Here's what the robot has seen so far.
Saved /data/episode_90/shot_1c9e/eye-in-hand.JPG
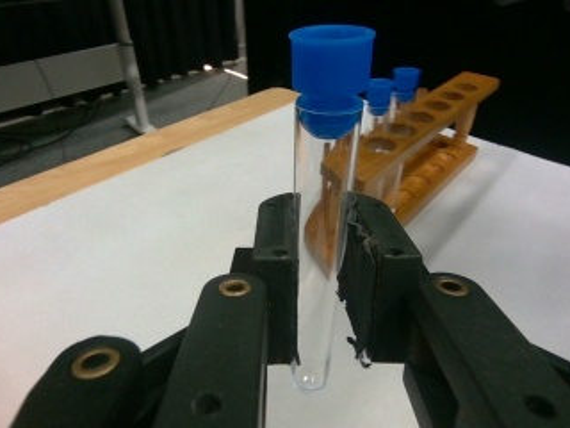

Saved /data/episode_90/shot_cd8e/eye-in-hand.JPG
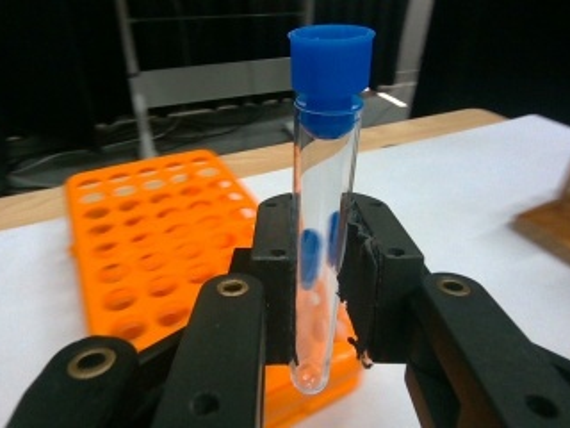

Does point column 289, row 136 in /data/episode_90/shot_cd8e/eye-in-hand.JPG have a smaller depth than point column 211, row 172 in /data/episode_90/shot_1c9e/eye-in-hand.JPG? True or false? False
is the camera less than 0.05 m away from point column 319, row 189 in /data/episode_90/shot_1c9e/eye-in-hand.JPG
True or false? False
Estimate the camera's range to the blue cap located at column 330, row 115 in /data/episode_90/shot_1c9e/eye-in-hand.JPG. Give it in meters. 0.066 m
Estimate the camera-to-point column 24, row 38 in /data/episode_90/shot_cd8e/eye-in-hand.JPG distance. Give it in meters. 1.377 m
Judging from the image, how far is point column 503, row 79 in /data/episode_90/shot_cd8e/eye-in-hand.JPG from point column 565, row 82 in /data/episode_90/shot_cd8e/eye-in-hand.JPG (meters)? 0.203 m
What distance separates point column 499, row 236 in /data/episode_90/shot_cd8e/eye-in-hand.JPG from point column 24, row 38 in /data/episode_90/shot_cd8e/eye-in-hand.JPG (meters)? 1.664 m
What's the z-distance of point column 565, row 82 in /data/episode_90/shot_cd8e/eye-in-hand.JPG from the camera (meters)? 1.061 m
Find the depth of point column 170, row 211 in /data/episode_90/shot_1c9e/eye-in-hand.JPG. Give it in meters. 0.336 m
